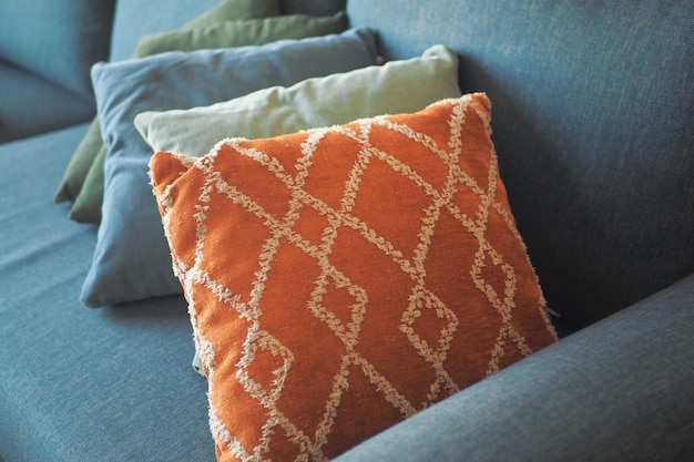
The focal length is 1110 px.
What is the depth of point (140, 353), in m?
1.601
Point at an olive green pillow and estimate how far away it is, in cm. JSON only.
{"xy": [212, 40], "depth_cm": 190.9}
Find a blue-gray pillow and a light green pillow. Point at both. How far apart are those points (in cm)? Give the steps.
Blue-gray pillow: at (130, 153), depth ~ 172.0 cm
Light green pillow: at (308, 103), depth ~ 163.1 cm
Gap in the image plane ~ 28.8 cm
Depth gap = 172.0 - 163.1 = 8.9 cm
Distance = sqrt(gap in the image plane**2 + depth gap**2) = sqrt(28.8**2 + 8.9**2) = 30.1 cm
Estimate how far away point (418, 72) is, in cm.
164.6
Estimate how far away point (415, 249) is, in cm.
139.2
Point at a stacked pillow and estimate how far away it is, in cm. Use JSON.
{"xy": [347, 277], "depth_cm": 136.9}
